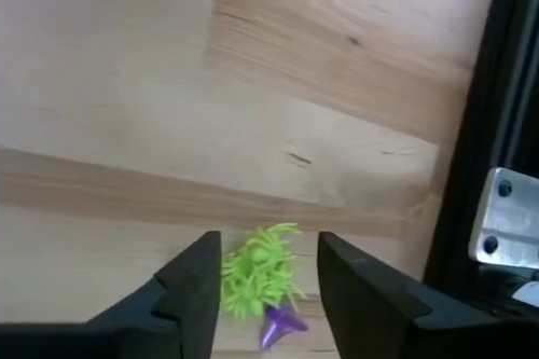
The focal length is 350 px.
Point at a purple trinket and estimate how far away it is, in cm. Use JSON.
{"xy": [280, 322], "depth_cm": 16.5}
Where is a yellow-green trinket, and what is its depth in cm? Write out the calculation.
Pixel: (262, 267)
Opposite edges: (257, 228), (264, 309)
Size in pixels = √((264 - 257)² + (309 - 228)²) = 81 px
True size ≈ 3.8 cm
Depth = focal length · true size / size in pixels = 350 · 3.8 / 81 = 16.4 cm
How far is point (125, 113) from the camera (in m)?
0.126
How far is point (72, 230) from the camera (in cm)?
12.5
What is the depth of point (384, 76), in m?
0.168
